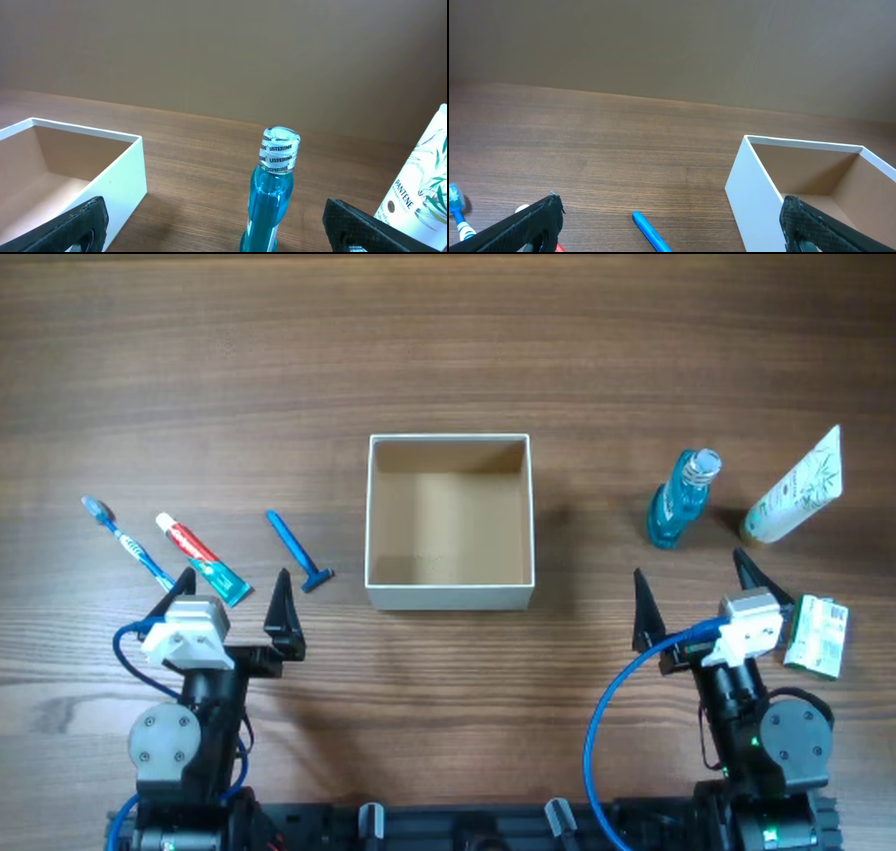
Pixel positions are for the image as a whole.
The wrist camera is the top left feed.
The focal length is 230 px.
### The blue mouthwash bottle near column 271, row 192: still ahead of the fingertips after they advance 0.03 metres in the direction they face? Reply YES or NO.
YES.

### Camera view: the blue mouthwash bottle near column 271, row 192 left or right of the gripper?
Right for the blue mouthwash bottle near column 271, row 192.

